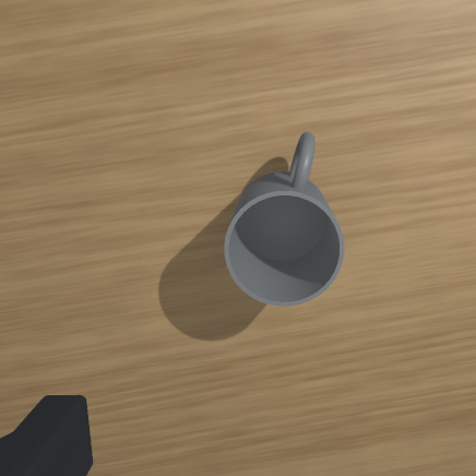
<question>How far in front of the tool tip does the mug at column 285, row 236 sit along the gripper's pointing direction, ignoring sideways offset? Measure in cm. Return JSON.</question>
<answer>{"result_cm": 31.5}</answer>
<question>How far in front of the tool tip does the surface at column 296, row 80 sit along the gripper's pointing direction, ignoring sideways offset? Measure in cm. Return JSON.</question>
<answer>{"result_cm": 31.6}</answer>
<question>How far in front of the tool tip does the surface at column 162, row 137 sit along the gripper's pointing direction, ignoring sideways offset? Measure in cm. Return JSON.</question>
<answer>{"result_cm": 31.4}</answer>
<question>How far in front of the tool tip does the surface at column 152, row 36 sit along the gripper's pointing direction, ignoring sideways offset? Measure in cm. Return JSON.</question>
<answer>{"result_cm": 31.2}</answer>
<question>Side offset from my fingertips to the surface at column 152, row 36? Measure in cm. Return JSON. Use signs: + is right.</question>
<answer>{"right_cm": -10.2}</answer>
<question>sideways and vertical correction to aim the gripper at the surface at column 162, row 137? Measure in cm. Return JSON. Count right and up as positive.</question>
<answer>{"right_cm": -9.9, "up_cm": 5.4}</answer>
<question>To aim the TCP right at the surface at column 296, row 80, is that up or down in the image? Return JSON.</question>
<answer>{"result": "up"}</answer>
